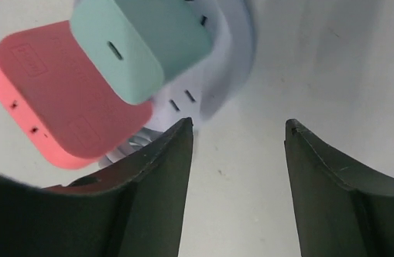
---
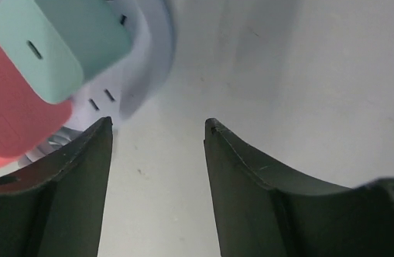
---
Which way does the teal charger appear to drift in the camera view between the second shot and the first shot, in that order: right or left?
right
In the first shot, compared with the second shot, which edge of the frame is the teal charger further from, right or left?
left
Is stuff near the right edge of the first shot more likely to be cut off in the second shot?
no
